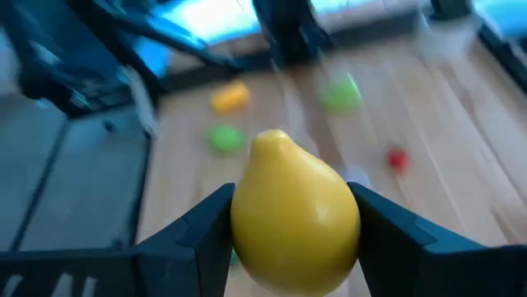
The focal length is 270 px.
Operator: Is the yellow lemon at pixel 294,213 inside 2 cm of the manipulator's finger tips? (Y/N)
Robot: N
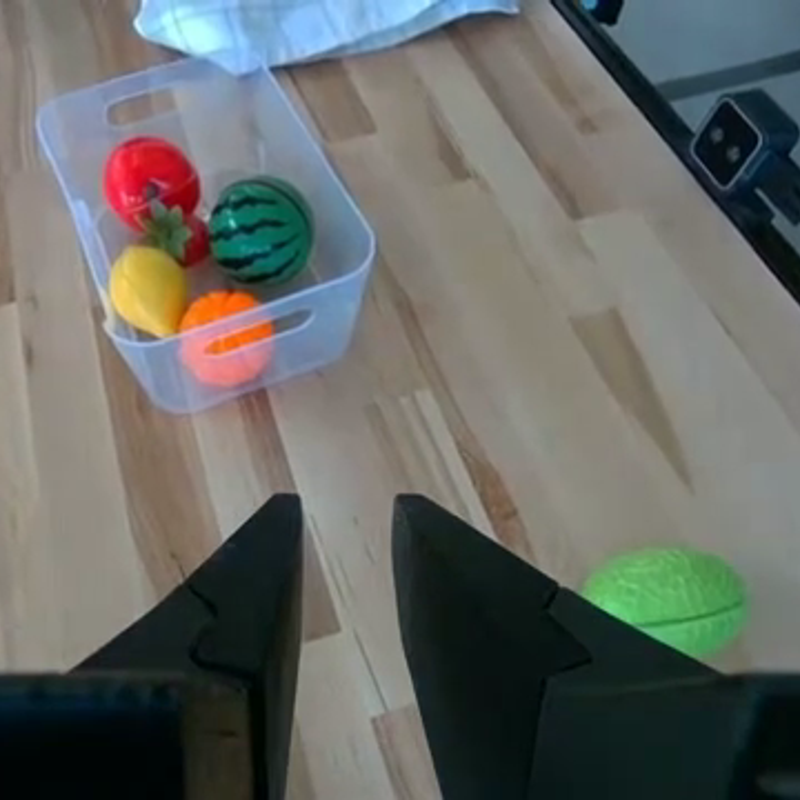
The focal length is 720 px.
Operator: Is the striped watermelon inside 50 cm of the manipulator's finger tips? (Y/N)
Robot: Y
